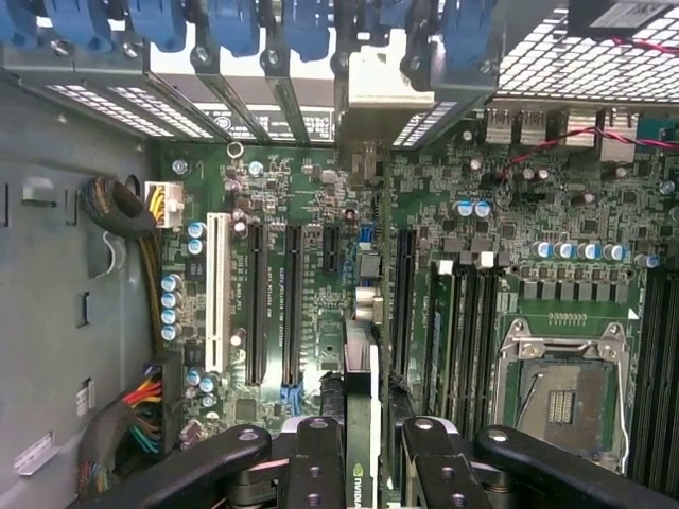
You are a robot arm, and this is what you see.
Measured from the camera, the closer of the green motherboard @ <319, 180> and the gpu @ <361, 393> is the gpu.
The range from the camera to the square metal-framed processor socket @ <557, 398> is 239 millimetres.
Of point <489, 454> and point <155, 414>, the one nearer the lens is point <489, 454>.
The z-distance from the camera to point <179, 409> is 229 millimetres.
